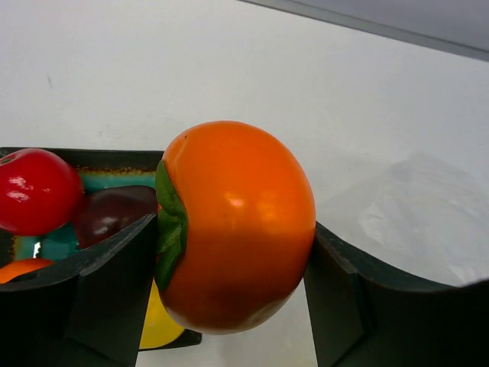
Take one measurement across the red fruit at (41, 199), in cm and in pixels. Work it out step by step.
Actual span ~ 7.8 cm
Edge pixels: (41, 149), (41, 234)
Span in the image = 234 - 149 = 85 px
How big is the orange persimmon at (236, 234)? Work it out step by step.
Actual span ~ 8.5 cm
Edge pixels: (234, 332), (240, 122)
Span in the image = sqrt((240 - 234)**2 + (332 - 122)**2) = 210 px
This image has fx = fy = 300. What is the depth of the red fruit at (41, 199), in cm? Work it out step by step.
Distance from the camera = focal length * actual span / span in the image = 300 * 7.8 / 85 = 27.5 cm
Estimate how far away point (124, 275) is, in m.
0.104
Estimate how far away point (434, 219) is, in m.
0.420
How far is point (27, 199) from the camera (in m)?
0.249
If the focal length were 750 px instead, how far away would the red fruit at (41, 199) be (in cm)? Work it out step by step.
Distance from the camera = focal length * actual span / span in the image = 750 * 7.8 / 85 = 68.8 cm
